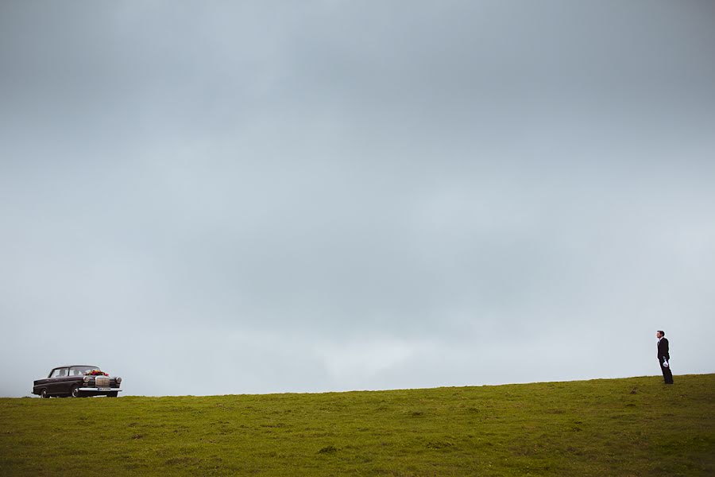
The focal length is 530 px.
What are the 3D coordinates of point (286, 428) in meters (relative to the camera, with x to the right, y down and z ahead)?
(-4.01, 10.68, 29.78)

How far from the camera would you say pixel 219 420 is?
31750mm

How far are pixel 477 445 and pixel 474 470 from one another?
3.10m

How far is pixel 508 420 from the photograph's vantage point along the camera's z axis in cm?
2877

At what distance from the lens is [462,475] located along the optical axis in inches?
833

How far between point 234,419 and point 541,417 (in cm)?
1791

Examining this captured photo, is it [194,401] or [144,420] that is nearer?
[144,420]

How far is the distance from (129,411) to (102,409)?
82.2 inches

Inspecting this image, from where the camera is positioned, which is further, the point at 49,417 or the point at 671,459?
the point at 49,417

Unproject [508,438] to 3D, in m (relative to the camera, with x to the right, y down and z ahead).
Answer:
(7.26, 9.63, 25.47)

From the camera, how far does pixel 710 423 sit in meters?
25.1

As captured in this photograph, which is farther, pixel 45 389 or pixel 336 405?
pixel 45 389

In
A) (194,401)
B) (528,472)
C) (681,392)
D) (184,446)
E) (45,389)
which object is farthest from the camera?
(45,389)

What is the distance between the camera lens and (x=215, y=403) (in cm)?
3734

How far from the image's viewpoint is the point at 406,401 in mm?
35375

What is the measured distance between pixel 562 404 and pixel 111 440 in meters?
25.7

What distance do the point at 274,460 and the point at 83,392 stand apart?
2838cm

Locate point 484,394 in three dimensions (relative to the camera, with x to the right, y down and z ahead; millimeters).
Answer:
(8726, 10751, 36375)

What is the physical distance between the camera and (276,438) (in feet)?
90.5

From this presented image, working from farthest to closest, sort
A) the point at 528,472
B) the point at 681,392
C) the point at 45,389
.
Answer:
the point at 45,389 → the point at 681,392 → the point at 528,472

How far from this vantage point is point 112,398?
40969 mm

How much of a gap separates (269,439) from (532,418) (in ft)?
46.7

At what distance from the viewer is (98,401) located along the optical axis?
129 ft
